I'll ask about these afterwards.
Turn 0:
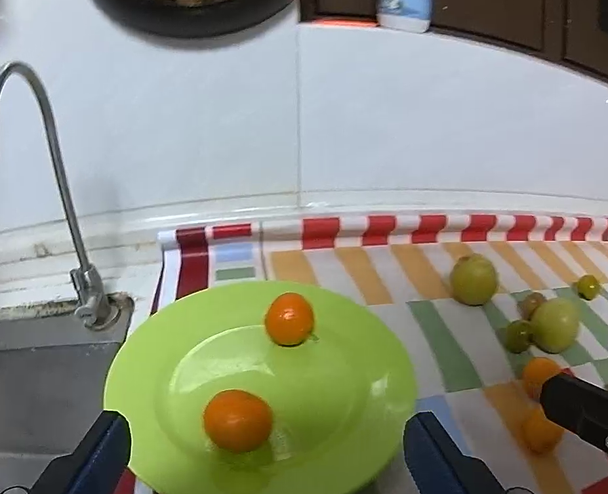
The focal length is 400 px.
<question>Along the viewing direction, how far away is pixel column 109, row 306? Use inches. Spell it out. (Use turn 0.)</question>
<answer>Fifteen inches</answer>
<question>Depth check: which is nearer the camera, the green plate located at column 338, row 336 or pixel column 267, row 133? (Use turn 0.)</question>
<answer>The green plate located at column 338, row 336</answer>
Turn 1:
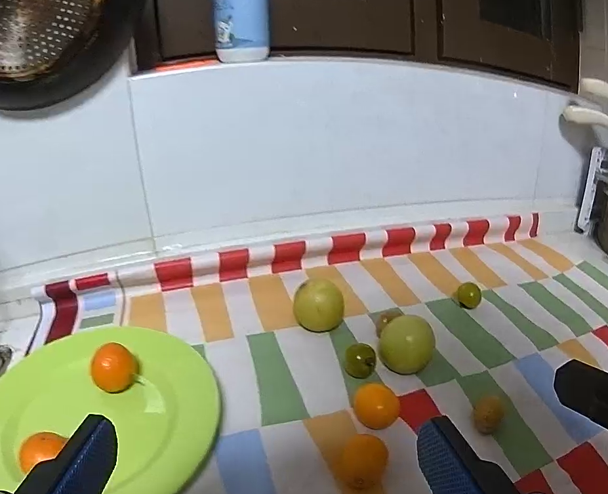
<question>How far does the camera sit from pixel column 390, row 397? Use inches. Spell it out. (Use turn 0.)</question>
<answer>Ten inches</answer>
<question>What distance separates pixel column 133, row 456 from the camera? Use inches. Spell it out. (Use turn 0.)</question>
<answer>Eight inches</answer>
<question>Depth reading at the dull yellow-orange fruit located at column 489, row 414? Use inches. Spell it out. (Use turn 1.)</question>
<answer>Ten inches</answer>
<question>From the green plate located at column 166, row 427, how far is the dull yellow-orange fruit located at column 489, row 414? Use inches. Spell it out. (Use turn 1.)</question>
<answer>Ten inches</answer>
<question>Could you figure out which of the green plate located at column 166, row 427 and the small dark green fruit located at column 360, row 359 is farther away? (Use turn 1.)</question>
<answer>The small dark green fruit</answer>
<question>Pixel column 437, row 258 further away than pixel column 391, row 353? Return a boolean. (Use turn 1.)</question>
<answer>True</answer>
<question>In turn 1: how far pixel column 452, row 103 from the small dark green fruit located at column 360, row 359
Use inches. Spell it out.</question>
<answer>Fifteen inches</answer>
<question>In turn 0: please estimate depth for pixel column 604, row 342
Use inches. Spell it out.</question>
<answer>Thirteen inches</answer>
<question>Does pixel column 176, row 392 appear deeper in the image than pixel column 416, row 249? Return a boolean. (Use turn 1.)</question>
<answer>False</answer>
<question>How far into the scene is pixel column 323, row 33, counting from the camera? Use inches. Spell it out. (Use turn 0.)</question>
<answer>Fifteen inches</answer>
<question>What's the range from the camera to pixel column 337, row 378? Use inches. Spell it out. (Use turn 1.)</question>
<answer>Thirteen inches</answer>
